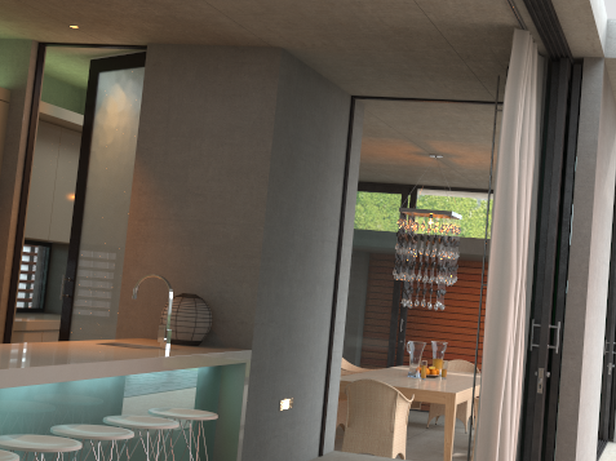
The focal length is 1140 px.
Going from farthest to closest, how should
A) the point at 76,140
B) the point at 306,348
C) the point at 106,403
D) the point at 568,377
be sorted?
the point at 76,140
the point at 306,348
the point at 568,377
the point at 106,403

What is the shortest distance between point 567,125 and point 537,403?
72.2 inches

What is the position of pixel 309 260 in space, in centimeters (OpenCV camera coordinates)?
(1, 22, 867)

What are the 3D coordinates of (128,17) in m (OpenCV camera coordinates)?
(-1.14, -1.36, 7.29)

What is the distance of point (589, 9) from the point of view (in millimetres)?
5969

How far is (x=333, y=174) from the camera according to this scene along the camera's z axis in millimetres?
9104

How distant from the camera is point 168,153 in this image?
7.94 m

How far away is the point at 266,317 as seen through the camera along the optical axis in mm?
7868

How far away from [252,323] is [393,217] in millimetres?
9239

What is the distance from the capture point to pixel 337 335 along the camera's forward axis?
9.54m

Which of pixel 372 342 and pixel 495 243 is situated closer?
pixel 495 243

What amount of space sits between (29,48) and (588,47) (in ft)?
13.2

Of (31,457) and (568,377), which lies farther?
(568,377)

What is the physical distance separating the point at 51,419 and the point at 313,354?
141 inches

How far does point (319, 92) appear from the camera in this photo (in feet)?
28.2

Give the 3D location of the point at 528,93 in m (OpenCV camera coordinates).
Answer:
(1.31, -0.81, 6.67)

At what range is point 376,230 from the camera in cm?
1678

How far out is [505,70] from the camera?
25.5 feet

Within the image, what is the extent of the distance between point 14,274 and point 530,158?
3868mm

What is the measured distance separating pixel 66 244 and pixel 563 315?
5.08 meters

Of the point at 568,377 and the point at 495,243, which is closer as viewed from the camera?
the point at 495,243

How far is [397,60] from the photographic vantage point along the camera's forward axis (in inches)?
307

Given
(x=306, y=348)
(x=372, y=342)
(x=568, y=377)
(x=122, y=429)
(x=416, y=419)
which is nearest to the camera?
(x=122, y=429)
